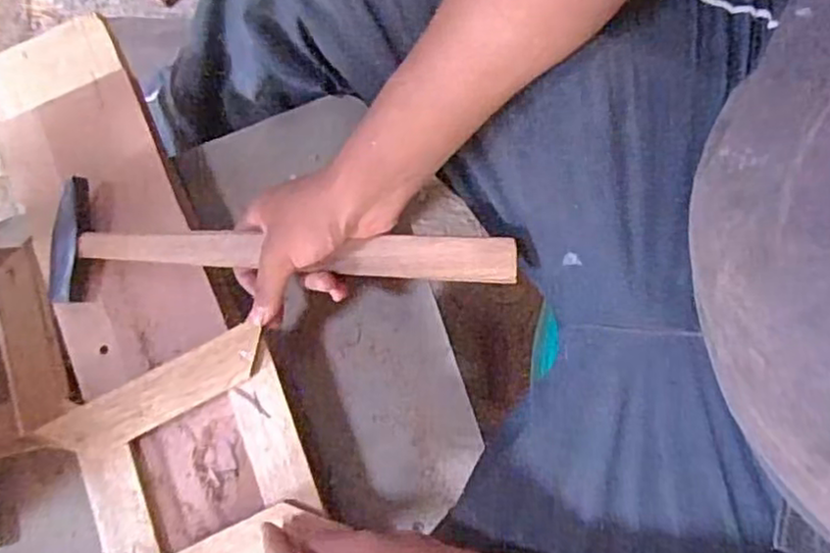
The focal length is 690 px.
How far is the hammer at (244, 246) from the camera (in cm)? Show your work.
Edge pixels: (51, 243), (517, 246)
True span parallel to the image plane ~ 32.3 cm
Apparent span = sqrt((517 - 51)**2 + (246 - 243)**2) = 466 px
Distance from the camera = focal length * true span / apparent span = 690 * 32.3 / 466 = 47.8 cm
